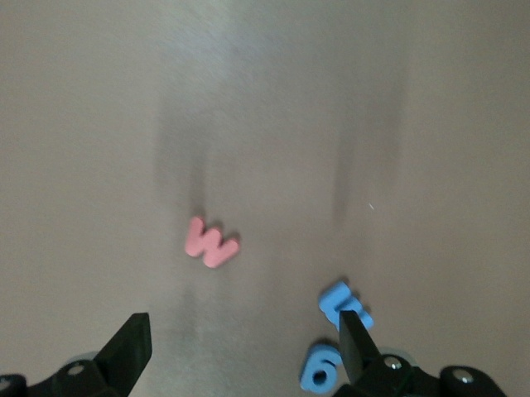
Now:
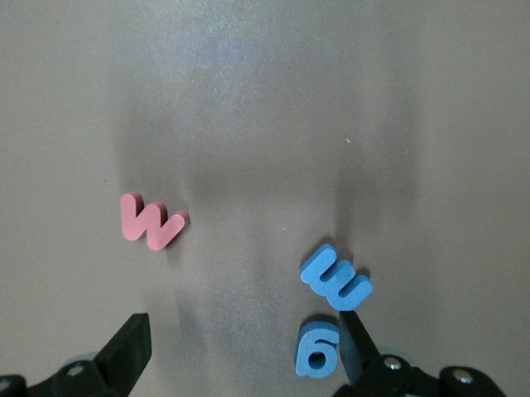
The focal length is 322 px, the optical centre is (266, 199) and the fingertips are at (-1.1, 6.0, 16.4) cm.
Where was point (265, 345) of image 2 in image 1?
[275, 360]
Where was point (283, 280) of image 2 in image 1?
[302, 306]
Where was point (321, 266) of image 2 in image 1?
[336, 298]
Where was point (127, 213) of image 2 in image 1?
[193, 233]
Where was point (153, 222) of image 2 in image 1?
[212, 243]
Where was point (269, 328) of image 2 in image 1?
[283, 346]
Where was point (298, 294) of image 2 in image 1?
[312, 319]
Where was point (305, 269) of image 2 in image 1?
[322, 299]
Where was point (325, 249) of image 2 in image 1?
[341, 285]
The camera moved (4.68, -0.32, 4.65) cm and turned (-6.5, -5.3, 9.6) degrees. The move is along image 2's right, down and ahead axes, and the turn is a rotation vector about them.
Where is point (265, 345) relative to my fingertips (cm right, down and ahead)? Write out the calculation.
In image 1: (275, 360)
Lens distortion: small
With the camera's turn undone = (275, 360) rotated by (6.5, 5.3, -9.6) degrees = (327, 312)
Disparity in x = 327 - 265 = 62 px
Pixels from centre = 327 - 266 = 61 px
Depth = (focal length · move right - pixels from centre · move ahead) / disparity = (322 · 4.68 - 61 · 4.65) / 62 = (1506.96 - 283.65) / 62 = 1223.31 / 62 = 19.7 cm
Right of the camera = (x - centre x) · depth / focal length = (265 - 266) · 19.7 / 322 = -0.1 cm
Down from the camera = (y - centre y) · depth / focal length = (345 - 199) · 19.7 / 322 = 8.9 cm
Offset = (right, down, depth) - fingertips = (-0.1, 8.9, 19.7) - (-1.1, 6.0, 16.4) = (1.0, 2.9, 3.3) cm
Between the fingers? no
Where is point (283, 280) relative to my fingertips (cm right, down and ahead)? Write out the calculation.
In image 1: (302, 306)
Lens distortion: small
With the camera's turn undone = (302, 306) rotated by (6.5, 5.3, -9.6) degrees = (345, 259)
Disparity in x = 345 - 283 = 62 px
Pixels from centre = 345 - 266 = 79 px
Depth = (focal length · move right - pixels from centre · move ahead) / disparity = (322 · 4.68 - 79 · 4.65) / 62 = (1506.96 - 367.35) / 62 = 1139.61 / 62 = 18.4 cm
Right of the camera = (x - centre x) · depth / focal length = (283 - 266) · 18.4 / 322 = 1.0 cm
Down from the camera = (y - centre y) · depth / focal length = (280 - 199) · 18.4 / 322 = 4.6 cm
Offset = (right, down, depth) - fingertips = (1.0, 4.6, 18.4) - (-1.1, 6.0, 16.4) = (2.1, -1.4, 2.0) cm
Between the fingers? no
